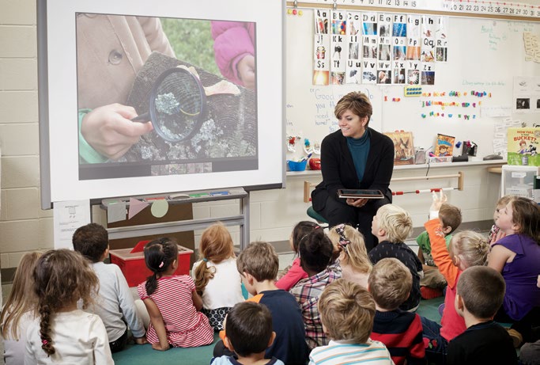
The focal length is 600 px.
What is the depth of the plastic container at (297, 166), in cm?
489.8
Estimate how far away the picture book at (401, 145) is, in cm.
534.8
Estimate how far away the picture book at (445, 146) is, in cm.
554.7
